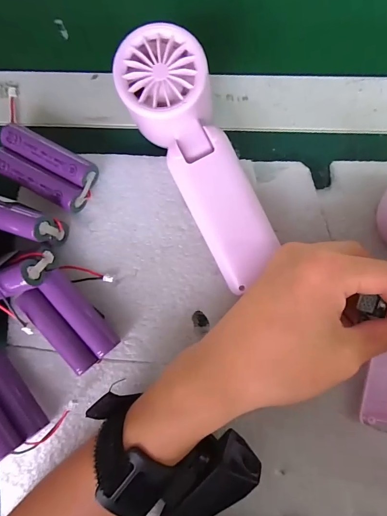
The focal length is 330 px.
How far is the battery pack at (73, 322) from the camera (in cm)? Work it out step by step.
Endpoints: (37, 286), (101, 358)
Physical size ≈ 6.6 cm
Apparent size = √((101 − 37)² + (358 − 286)²) = 96 px
Distance = focal length × physical size / apparent size = 330 × 6.6 / 96 = 22.7 cm
